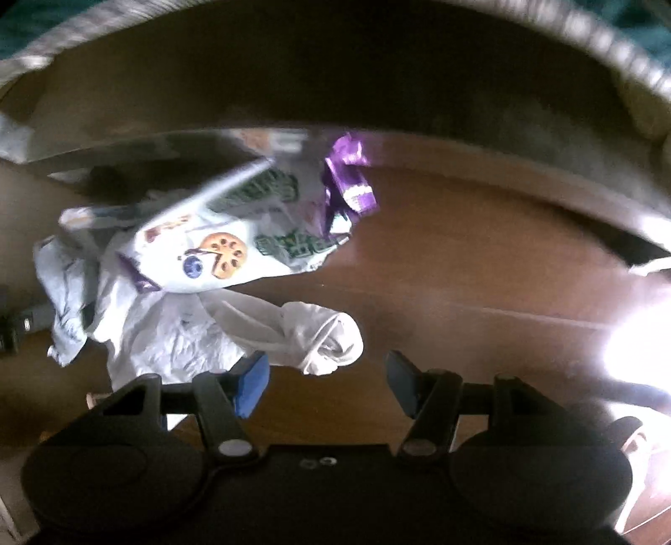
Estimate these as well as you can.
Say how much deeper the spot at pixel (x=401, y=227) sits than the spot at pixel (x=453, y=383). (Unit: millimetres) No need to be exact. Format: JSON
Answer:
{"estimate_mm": 134}
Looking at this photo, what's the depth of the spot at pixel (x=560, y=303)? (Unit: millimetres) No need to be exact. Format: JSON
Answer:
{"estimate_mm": 201}
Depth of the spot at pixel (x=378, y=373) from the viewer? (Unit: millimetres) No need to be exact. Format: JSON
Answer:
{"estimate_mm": 236}
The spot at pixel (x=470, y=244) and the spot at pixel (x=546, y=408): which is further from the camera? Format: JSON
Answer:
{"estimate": "spot at pixel (x=470, y=244)"}
